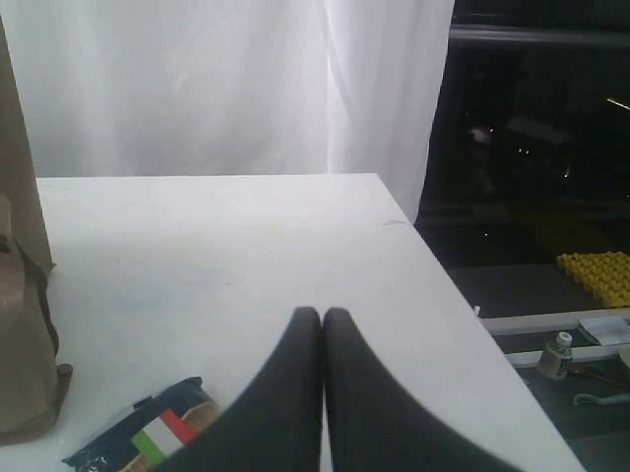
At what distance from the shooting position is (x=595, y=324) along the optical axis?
49.33 inches

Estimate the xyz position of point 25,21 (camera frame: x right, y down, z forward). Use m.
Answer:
(-0.394, -0.265, 0.670)

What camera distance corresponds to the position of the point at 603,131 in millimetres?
1726

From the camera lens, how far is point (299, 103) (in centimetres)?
78.8

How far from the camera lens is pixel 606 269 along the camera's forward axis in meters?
1.66

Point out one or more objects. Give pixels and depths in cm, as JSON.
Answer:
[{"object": "pasta packet", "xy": [148, 437], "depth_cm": 31.7}]

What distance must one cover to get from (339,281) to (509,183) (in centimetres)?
146.2

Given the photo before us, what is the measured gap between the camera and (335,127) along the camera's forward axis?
2.672 ft

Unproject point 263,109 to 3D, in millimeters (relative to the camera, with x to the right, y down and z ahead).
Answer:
(-81, -169, 784)

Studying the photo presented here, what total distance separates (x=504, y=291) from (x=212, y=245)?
50.54 inches

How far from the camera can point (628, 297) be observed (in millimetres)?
1525

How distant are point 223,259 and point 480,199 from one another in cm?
146.3

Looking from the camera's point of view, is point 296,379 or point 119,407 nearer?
point 296,379

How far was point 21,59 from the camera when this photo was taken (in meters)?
0.69

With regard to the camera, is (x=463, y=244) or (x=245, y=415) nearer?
(x=245, y=415)

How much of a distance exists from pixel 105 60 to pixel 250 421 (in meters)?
0.75

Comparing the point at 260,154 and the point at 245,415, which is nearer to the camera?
the point at 245,415

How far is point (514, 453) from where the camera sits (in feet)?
1.14
